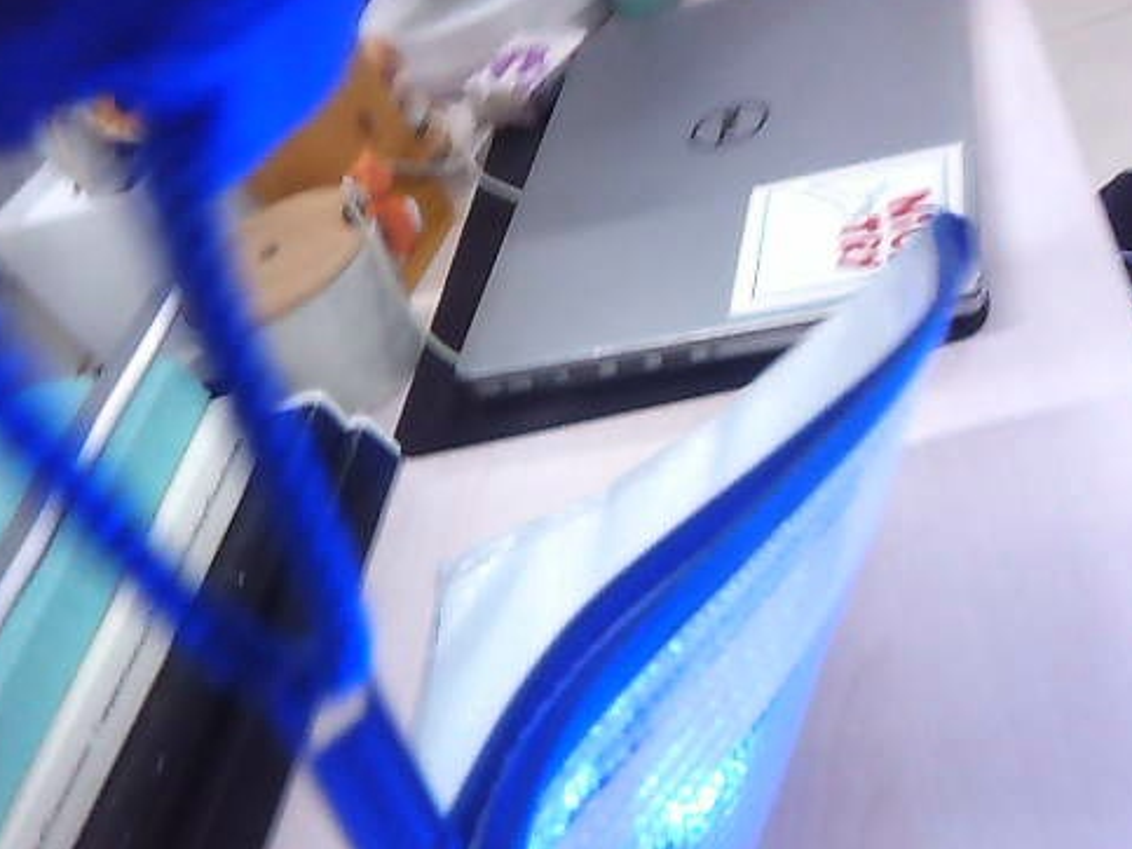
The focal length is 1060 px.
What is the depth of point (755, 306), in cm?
43.8
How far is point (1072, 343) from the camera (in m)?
0.387
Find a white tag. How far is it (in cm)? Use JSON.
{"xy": [823, 233], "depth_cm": 45.1}
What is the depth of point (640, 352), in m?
0.455
